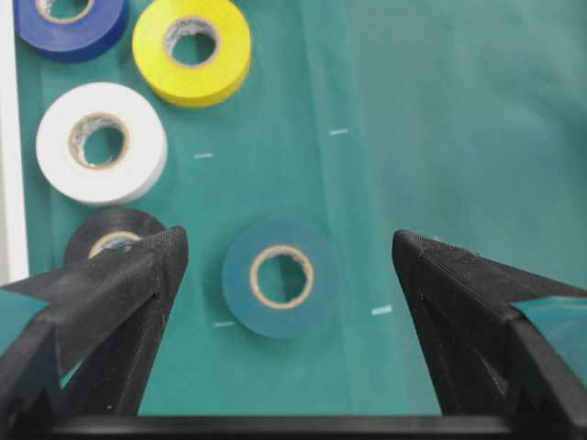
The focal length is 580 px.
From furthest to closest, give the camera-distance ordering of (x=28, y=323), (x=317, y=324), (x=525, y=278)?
1. (x=317, y=324)
2. (x=525, y=278)
3. (x=28, y=323)

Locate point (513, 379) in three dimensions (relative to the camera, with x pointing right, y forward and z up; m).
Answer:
(0.034, 0.086, -0.024)

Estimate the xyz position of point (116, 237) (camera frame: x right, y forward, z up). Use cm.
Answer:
(-10.1, 35.3, -1.3)

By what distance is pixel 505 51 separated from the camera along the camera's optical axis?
0.411 meters

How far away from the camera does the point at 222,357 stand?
35.9cm

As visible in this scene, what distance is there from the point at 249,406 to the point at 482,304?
0.282 meters

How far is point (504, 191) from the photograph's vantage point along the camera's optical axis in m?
0.391

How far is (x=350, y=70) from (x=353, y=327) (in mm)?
174

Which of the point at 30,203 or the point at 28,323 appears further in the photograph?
the point at 30,203

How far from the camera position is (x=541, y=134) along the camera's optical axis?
39.9cm

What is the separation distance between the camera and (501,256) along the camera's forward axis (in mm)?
383

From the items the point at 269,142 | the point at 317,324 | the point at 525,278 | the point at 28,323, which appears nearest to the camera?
the point at 28,323

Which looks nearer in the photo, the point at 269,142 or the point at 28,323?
the point at 28,323

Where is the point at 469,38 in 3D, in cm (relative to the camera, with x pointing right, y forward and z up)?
(13.1, 41.2, 12.6)

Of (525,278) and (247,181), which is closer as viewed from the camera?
(525,278)

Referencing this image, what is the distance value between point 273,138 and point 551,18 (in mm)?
221

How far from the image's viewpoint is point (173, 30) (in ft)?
1.256

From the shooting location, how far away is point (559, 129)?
40.0cm

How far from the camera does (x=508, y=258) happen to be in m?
0.383

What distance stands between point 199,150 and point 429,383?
208 mm

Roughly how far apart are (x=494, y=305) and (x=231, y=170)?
0.984 ft

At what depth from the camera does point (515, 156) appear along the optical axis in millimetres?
396
